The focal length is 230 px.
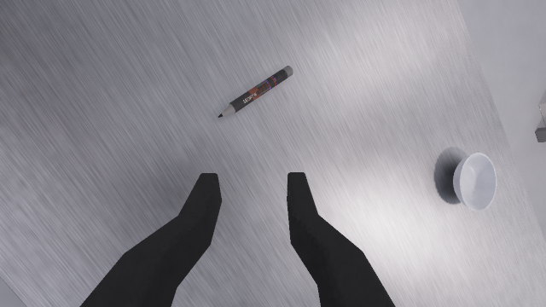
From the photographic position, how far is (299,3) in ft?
0.927

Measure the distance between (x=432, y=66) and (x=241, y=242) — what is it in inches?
15.59

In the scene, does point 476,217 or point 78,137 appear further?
point 476,217

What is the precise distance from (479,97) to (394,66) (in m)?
0.203

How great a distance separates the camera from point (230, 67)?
0.251 meters

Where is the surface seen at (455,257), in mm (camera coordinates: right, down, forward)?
(301, 173, 374)

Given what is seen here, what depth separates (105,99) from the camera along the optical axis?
0.688 ft

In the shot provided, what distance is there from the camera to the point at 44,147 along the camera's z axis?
0.194 metres

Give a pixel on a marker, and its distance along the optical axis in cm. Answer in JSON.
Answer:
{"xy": [258, 91], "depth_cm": 24.9}

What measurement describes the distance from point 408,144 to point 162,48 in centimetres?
34.9

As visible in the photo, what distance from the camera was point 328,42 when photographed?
296 millimetres

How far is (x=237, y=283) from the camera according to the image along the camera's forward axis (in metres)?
0.249

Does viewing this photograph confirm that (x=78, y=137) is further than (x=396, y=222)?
No

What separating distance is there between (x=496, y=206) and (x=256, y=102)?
1.593ft

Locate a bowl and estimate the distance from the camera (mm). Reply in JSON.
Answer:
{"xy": [475, 182], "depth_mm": 389}

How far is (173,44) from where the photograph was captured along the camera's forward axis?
23.1cm

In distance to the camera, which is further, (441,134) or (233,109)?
(441,134)

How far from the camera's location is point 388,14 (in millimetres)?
334

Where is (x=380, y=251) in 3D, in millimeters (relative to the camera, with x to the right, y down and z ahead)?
(151, 138, 319)
